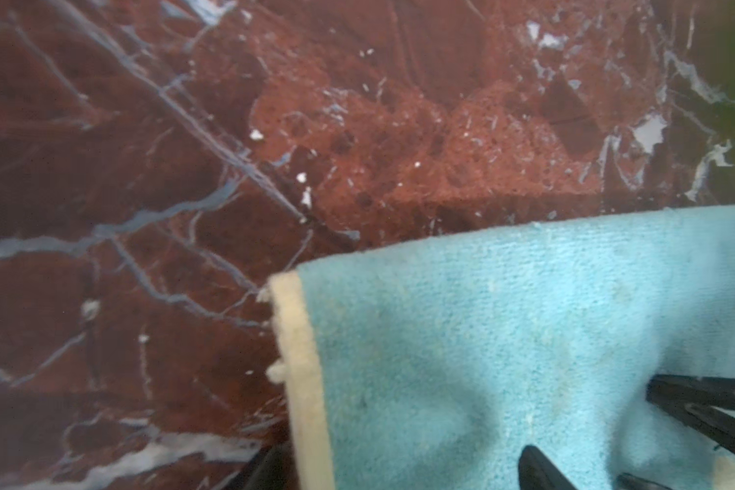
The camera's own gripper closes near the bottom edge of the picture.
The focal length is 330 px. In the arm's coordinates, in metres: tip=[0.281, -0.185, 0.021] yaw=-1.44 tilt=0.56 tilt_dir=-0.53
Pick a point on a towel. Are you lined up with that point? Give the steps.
Towel: pixel (464, 347)
Going straight down, the gripper lands at: (396, 469)
Error right in the picture ≈ 0.020 m
Error up in the picture ≈ 0.032 m
Picture right, in the arm's axes = (cos(yaw), sin(yaw)) = (cos(-1.44), sin(-1.44)) = (0.130, -0.991)
Picture up, in the arm's axes = (-sin(yaw), cos(yaw)) = (0.991, 0.130)
Move = error right * picture right + error up * picture up = 0.020 * (0.130, -0.991) + 0.032 * (0.991, 0.130) = (0.034, -0.016) m
New position = tip + move = (0.281, -0.185) + (0.034, -0.016) = (0.315, -0.201) m
Distance to move = sqrt(0.034^2 + (-0.016)^2) = 0.038 m
Lined up (within 0.02 m)? 0.038 >= 0.02, so no
